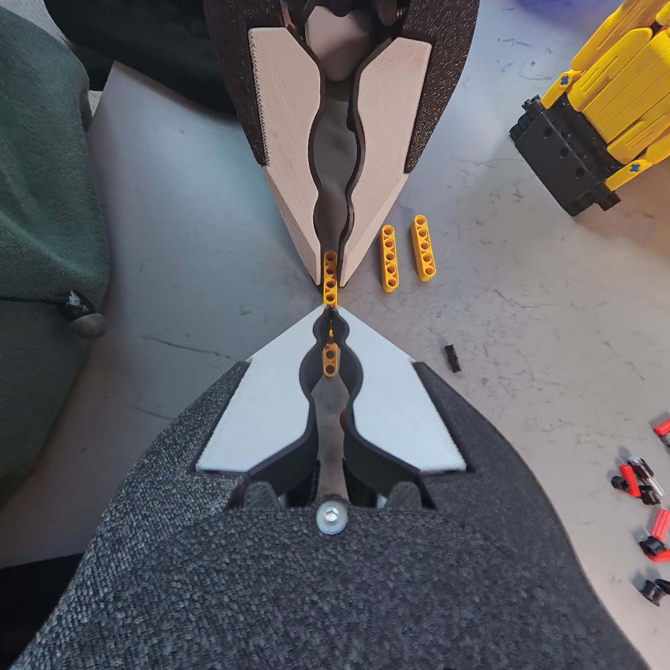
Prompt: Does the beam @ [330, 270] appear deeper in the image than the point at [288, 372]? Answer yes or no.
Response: Yes.

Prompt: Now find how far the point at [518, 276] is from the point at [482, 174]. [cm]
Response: My estimate is 7.4 centimeters.

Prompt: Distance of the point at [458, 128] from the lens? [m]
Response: Maybe 0.195 meters.

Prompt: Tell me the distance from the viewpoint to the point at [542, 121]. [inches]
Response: About 6.9 inches.

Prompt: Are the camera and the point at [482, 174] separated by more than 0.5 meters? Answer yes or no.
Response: No.

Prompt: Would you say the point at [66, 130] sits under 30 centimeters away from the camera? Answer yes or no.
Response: Yes.

